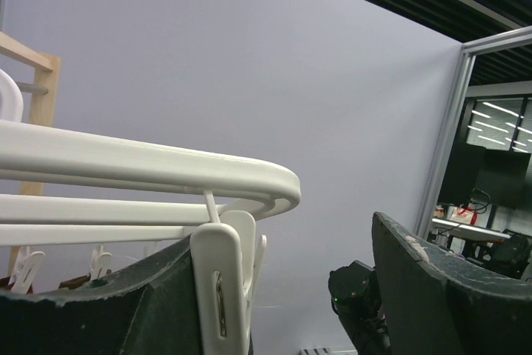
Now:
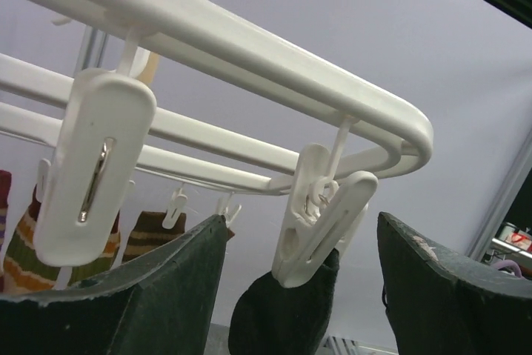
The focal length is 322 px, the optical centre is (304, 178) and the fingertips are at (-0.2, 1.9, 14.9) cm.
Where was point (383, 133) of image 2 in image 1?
[247, 193]
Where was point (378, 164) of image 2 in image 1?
[258, 208]
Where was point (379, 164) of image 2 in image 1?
[259, 209]
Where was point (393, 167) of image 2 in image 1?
[272, 208]
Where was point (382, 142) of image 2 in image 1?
[252, 197]
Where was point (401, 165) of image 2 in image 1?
[278, 207]
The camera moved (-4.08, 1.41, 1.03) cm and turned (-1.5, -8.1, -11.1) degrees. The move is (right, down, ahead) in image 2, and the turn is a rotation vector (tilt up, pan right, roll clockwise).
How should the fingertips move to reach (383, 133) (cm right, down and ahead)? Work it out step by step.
Match in image 1: (247, 193)
Lens distortion: small
Without the rotation = (247, 193) rotated by (1.5, 8.1, 11.1) degrees = (292, 178)
Parallax in x = 292 − 383 = -91 px
Pixels from centre = 292 − 304 = -12 px
Depth = (focal length × move right − pixels from centre × move ahead) ÷ parallax = (322 × (-4.08) − (-12) × 1.03) ÷ (-91) = (-1313.76 − (-12.36)) ÷ (-91) = -1301.4 ÷ (-91) = 14.3 cm
Right of the camera = (x − centre x) × depth ÷ focal length = (383 − 304) × 14.3 ÷ 322 = 3.5 cm
Down from the camera = (y − centre y) × depth ÷ focal length = (133 − 178) × 14.3 ÷ 322 = -2.0 cm
Offset = (right, down, depth) − fingertips = (3.5, -2.0, 14.3) − (-0.2, 1.9, 14.9) = (3.7, -3.9, -0.6) cm
Would closing now pinch that exact spot? no
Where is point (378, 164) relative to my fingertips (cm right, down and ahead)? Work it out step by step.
Match in image 1: (258, 208)
Lens distortion: small
Without the rotation = (258, 208) rotated by (1.5, 8.1, 11.1) degrees = (300, 194)
Parallax in x = 300 − 378 = -78 px
Pixels from centre = 300 − 304 = -4 px
Depth = (focal length × move right − pixels from centre × move ahead) ÷ parallax = (322 × (-4.08) − (-4) × 1.03) ÷ (-78) = (-1313.76 − (-4.12)) ÷ (-78) = -1309.64 ÷ (-78) = 16.8 cm
Right of the camera = (x − centre x) × depth ÷ focal length = (378 − 304) × 16.8 ÷ 322 = 3.9 cm
Down from the camera = (y − centre y) × depth ÷ focal length = (164 − 178) × 16.8 ÷ 322 = -0.7 cm
Offset = (right, down, depth) − fingertips = (3.9, -0.7, 16.8) − (-0.2, 1.9, 14.9) = (4.1, -2.6, 1.9) cm
Would closing now pinch that exact spot? no
